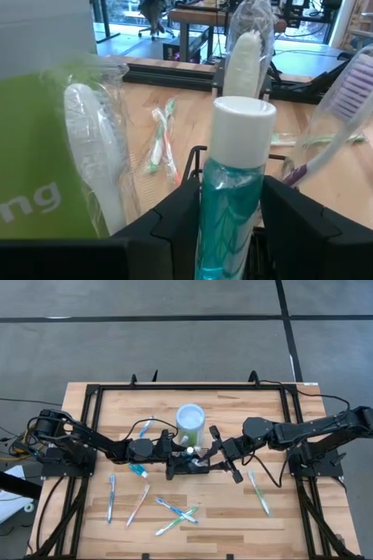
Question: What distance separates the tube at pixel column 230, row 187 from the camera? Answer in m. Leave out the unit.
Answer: 0.089

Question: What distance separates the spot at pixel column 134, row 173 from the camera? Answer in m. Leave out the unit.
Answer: 0.319

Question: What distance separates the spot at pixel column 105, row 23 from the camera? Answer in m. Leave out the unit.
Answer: 4.397

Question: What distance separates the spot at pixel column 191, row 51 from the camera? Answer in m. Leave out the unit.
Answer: 2.245

